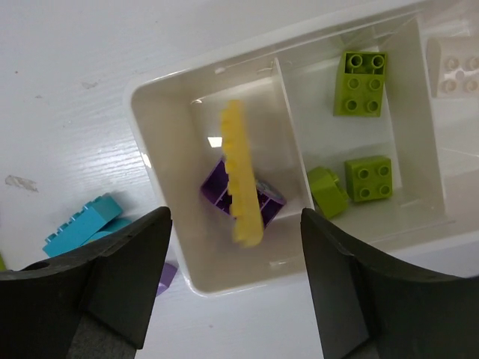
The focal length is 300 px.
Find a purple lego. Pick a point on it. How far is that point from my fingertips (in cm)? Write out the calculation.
Where the fingertips would meet: pixel (234, 215), depth ≈ 14.9 cm
Purple lego: pixel (168, 277), depth ≈ 26.9 cm
Ahead = object depth − fingertip depth = 26.9 − 14.9 = 12.0 cm
Right of the fingertips ≈ -6.5 cm
Down from the fingertips ≈ 7.2 cm
Distance = √(ahead² + right² + down²) = √(12.0² + (-6.5)² + 7.2²) = 15.4 cm
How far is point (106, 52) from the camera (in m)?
0.245
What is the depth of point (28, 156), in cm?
26.6
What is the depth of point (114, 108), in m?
0.254
